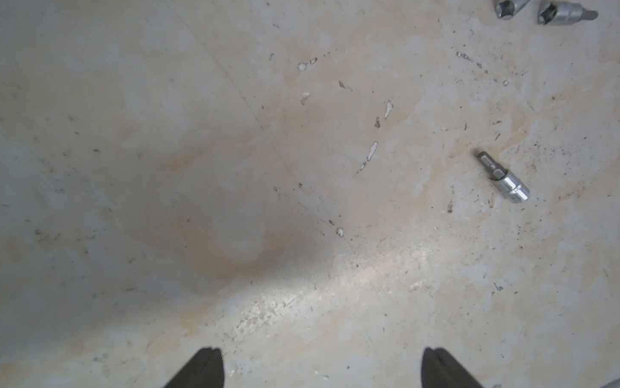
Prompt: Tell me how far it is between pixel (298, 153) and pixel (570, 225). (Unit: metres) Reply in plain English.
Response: Looks like 0.170m.

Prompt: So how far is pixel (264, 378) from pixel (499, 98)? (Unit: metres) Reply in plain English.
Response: Straight line: 0.187m.

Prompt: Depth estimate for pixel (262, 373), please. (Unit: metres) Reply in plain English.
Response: Somewhere near 0.151m.

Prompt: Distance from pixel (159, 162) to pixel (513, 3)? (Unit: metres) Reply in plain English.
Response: It comes to 0.185m.

